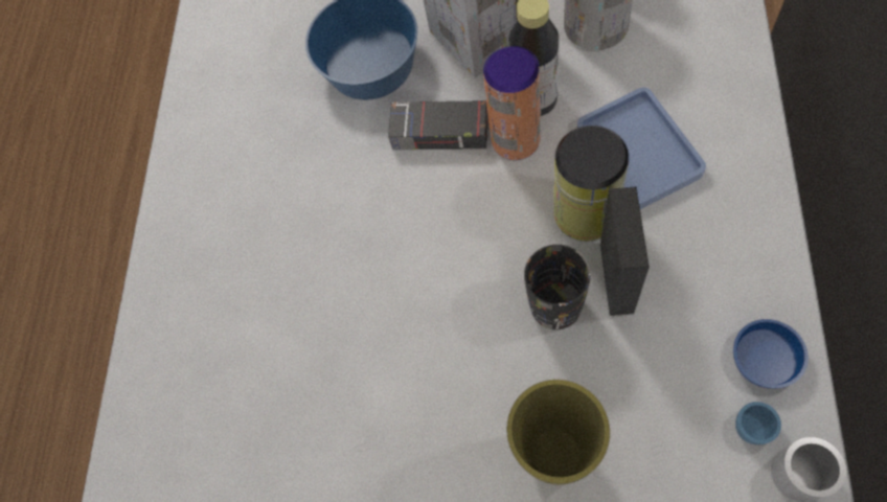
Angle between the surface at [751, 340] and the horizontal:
1°
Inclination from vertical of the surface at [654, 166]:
90°
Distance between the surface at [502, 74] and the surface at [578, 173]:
12.1 cm
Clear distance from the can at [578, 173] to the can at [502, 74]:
5.6 cm
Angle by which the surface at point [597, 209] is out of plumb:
0°
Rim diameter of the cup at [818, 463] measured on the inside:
3.8 cm
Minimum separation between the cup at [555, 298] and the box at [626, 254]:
2.1 cm
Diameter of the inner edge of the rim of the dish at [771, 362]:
5.9 cm
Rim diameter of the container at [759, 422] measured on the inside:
3.0 cm
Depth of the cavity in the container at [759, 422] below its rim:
1.7 cm
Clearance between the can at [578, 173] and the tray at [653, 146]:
0.8 cm
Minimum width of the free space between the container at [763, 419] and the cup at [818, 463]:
1.0 cm
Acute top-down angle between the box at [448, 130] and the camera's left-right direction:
3°
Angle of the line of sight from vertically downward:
24°
